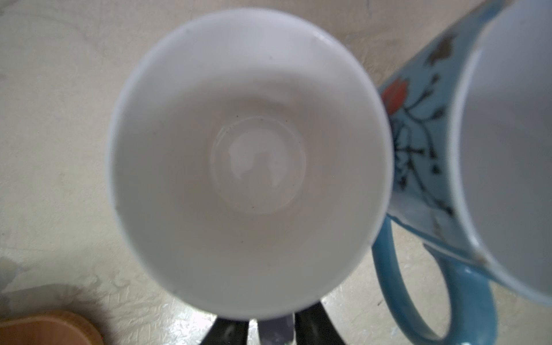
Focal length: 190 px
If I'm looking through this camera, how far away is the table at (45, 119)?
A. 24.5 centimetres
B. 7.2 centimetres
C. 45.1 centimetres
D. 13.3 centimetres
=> D
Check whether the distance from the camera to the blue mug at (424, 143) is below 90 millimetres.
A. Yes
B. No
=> A
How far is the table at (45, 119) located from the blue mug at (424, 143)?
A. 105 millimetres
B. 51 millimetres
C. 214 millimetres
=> C
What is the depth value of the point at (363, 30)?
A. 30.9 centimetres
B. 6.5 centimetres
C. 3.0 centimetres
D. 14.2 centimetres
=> D
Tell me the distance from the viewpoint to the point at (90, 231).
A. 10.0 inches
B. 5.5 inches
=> B
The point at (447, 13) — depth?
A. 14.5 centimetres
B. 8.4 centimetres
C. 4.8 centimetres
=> A
